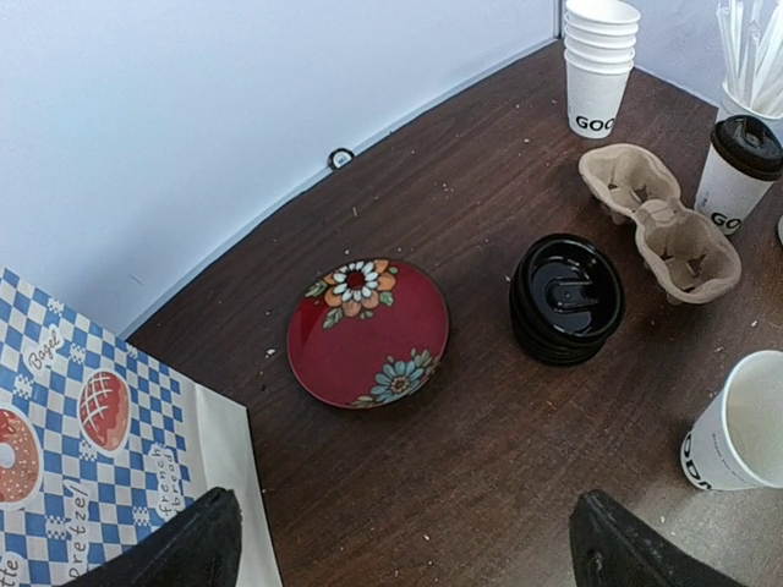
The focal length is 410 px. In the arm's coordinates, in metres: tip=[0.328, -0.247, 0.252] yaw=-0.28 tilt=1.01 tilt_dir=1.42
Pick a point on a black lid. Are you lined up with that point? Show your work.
Black lid: pixel (746, 143)
Where the gripper would land if lowered vertically: (466, 534)
Gap right in the picture: about 0.316 m
Gap up in the picture: about 0.283 m
Picture right, in the arm's axes = (cos(yaw), sin(yaw)) = (cos(-0.28), sin(-0.28)) = (0.961, -0.276)
Picture up, in the arm's axes = (-sin(yaw), cos(yaw)) = (0.276, 0.961)
Move = gap right * picture right + gap up * picture up = 0.316 * (0.961, -0.276) + 0.283 * (0.276, 0.961) = (0.382, 0.185) m
Target = tip + move = (0.328, -0.247) + (0.382, 0.185) = (0.710, -0.062) m
Distance to move = sqrt(0.382^2 + 0.185^2) = 0.424 m
Lined up (within 0.02 m)? 0.424 >= 0.02, so no
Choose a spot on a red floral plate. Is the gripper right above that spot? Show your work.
Red floral plate: pixel (368, 330)
Where the gripper would land if lowered vertically: (466, 534)
Gap right in the picture: about -0.082 m
Gap up in the picture: about 0.187 m
Picture right, in the arm's axes = (cos(yaw), sin(yaw)) = (cos(-0.28), sin(-0.28)) = (0.961, -0.276)
Picture up, in the arm's axes = (-sin(yaw), cos(yaw)) = (0.276, 0.961)
Move = gap right * picture right + gap up * picture up = -0.082 * (0.961, -0.276) + 0.187 * (0.276, 0.961) = (-0.027, 0.202) m
Target = tip + move = (0.328, -0.247) + (-0.027, 0.202) = (0.301, -0.045) m
Distance to move = sqrt((-0.027)^2 + 0.202^2) = 0.204 m
Lined up (within 0.02 m)? 0.204 >= 0.02, so no
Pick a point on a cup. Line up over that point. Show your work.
Cup: pixel (732, 449)
Where the gripper would land if lowered vertically: (466, 534)
Gap right in the picture: about 0.172 m
Gap up in the picture: about 0.022 m
Picture right, in the arm's axes = (cos(yaw), sin(yaw)) = (cos(-0.28), sin(-0.28)) = (0.961, -0.276)
Picture up, in the arm's axes = (-sin(yaw), cos(yaw)) = (0.276, 0.961)
Move = gap right * picture right + gap up * picture up = 0.172 * (0.961, -0.276) + 0.022 * (0.276, 0.961) = (0.171, -0.026) m
Target = tip + move = (0.328, -0.247) + (0.171, -0.026) = (0.499, -0.273) m
Distance to move = sqrt(0.171^2 + (-0.026)^2) = 0.173 m
Lined up to begin with (within 0.02 m)? 0.173 >= 0.02, so no
